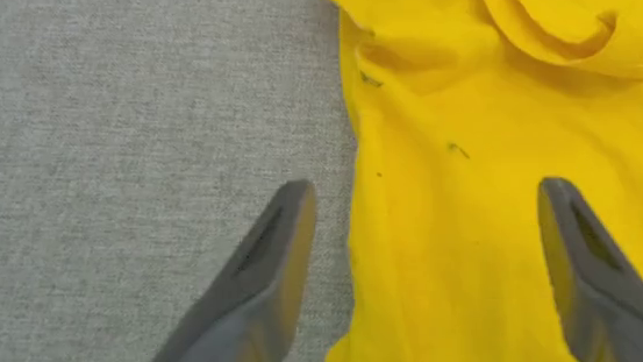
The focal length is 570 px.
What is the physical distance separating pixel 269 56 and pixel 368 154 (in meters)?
0.061

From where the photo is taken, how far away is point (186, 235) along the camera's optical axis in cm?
16.1

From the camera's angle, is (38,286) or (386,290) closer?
(386,290)

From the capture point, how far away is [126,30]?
7.86 inches

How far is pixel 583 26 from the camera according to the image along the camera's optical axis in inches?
6.49

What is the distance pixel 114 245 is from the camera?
161mm

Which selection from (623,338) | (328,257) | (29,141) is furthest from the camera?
(29,141)

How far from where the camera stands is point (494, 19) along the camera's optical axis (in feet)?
0.558

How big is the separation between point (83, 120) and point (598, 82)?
0.158 metres

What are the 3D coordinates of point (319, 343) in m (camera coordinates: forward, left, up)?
(0.145, 0.000, -0.040)

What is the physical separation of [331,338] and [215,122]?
7.5 cm

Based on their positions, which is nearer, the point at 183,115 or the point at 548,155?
the point at 548,155

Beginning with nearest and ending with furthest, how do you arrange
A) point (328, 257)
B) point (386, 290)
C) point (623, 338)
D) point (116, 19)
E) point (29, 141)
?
point (623, 338)
point (386, 290)
point (328, 257)
point (29, 141)
point (116, 19)

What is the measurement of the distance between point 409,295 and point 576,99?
0.276 feet

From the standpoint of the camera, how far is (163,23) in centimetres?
20.1

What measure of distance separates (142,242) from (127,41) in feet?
0.245

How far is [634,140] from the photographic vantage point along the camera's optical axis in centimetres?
15.8

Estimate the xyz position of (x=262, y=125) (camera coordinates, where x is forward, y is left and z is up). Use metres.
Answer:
(0.177, 0.018, 0.017)

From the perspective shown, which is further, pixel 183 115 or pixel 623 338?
pixel 183 115

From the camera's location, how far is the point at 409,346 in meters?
0.129

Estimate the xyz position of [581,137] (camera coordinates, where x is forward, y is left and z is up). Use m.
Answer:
(0.160, -0.077, 0.013)

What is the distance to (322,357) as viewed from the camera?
143 millimetres

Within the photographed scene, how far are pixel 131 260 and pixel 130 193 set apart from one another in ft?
0.066
